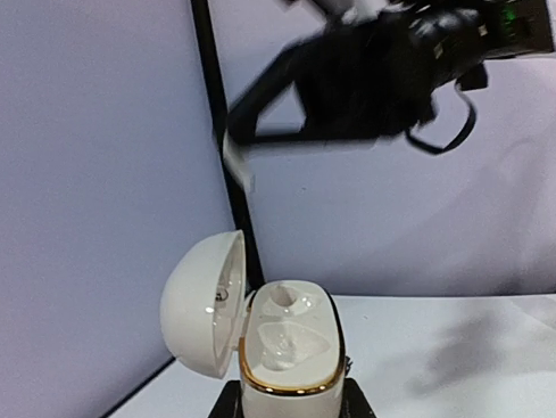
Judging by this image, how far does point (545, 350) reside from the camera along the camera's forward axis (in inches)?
18.84

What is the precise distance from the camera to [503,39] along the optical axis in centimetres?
23.4

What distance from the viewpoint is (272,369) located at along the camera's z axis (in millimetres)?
77

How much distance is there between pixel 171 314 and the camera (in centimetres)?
9.0

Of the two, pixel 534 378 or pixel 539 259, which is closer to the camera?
pixel 534 378

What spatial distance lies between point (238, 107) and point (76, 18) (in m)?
0.527

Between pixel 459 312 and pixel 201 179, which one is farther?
pixel 201 179

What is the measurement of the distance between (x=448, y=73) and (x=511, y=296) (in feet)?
1.955

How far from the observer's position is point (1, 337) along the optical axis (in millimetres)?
445

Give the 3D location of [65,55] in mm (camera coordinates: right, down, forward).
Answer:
(-347, -246, 535)

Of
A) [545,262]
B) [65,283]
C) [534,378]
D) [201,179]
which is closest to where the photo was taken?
[534,378]

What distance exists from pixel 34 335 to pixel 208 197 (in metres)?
0.491

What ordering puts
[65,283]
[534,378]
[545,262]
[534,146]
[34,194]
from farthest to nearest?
[545,262], [534,146], [65,283], [34,194], [534,378]

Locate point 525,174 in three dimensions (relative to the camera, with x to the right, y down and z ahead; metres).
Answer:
(0.471, -0.060, 0.637)

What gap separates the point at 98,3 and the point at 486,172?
0.786 metres

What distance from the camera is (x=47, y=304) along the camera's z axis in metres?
0.518

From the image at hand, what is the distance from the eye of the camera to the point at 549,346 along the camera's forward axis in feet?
1.584

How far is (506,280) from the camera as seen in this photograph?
0.712m

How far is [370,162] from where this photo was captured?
0.778 m

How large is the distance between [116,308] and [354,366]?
0.420 m

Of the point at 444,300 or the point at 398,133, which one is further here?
the point at 444,300

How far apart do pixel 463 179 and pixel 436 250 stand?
0.526 ft

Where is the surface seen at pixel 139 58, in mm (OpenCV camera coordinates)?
(-268, -287, 682)
